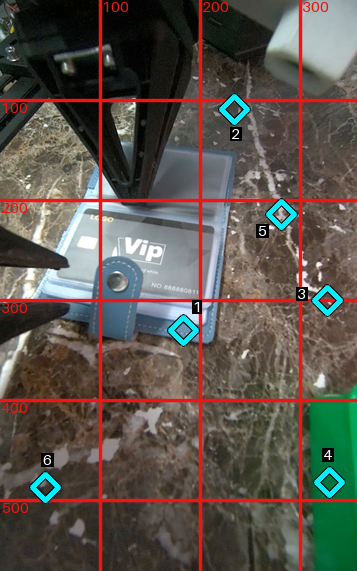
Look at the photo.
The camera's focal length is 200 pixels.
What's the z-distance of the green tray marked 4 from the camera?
0.080 metres
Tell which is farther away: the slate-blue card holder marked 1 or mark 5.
mark 5
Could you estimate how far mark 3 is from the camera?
0.128 metres
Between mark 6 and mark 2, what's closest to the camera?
mark 6
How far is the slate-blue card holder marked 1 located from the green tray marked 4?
0.082 metres
